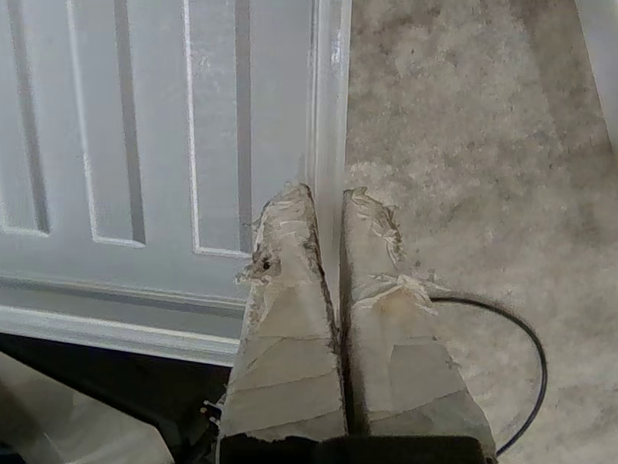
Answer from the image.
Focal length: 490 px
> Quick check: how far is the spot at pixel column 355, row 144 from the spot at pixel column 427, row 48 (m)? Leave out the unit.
0.106
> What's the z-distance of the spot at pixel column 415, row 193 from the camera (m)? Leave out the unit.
0.497
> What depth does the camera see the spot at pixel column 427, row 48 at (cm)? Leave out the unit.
44.2
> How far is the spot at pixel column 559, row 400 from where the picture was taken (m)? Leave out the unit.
0.599
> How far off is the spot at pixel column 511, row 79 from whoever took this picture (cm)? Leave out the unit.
45.3
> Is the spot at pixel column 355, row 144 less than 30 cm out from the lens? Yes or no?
No.
